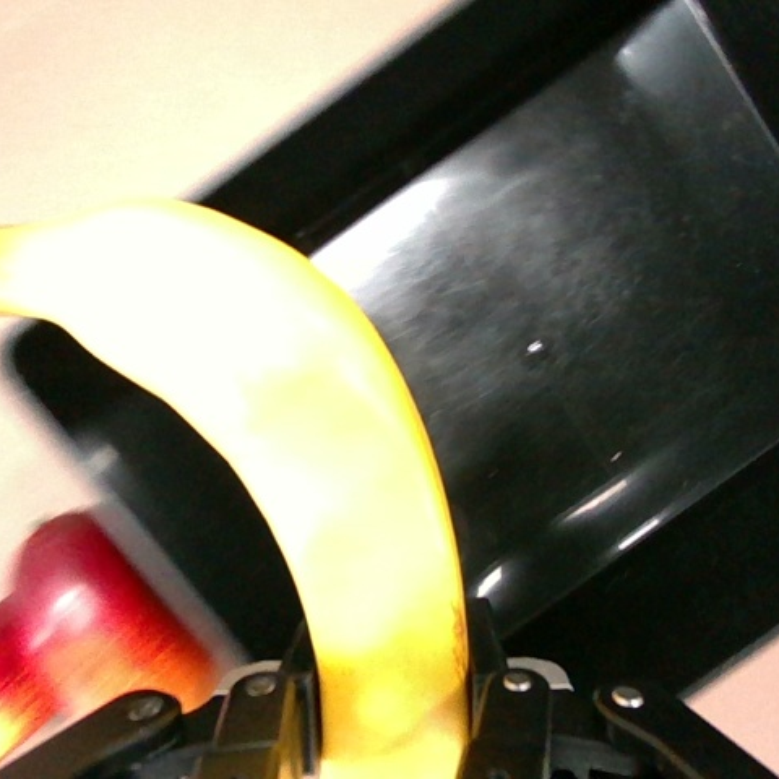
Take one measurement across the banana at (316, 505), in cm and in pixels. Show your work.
True span ≈ 11.5 cm
Edge pixels: (67, 219), (464, 674)
Span in the image = √((464 - 67)² + (674 - 219)²) = 604 px
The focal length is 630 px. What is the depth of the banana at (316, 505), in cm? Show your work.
Depth = focal length · true span / span in the image = 630 · 11.5 / 604 = 12.0 cm
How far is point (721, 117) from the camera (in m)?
0.297
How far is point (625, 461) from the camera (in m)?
0.315
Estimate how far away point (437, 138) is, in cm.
28.9
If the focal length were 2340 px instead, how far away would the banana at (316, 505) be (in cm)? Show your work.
Depth = focal length · true span / span in the image = 2340 · 11.5 / 604 = 44.6 cm
